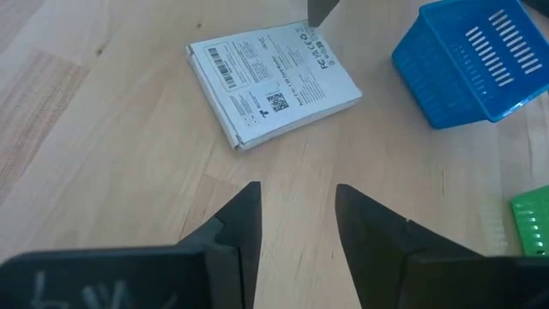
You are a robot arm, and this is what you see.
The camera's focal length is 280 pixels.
Is the blue basket at 472,59 more than 73 centimetres from where the picture was taken?

No.

Please tell me the depth of pixel 42,142 as seen from the camera. (Unit: centimetres) Digits only.

16.4

i need the depth for pixel 275,19
(Unit: centimetres) Digits only.

25.3

Give an estimate of the distance between the blue basket at 472,59 and pixel 515,156. (Unit: centimetres) Digits only.

12.0

How far does pixel 515,156 lie from the point of view of this shot in centimetres? Digits only.

30.8

So is pixel 383,31 further from the camera than 55 centimetres, would you say?

No.

Where along the depth axis is pixel 406,45, counting from the camera in centimetres? Digits only.

25.2

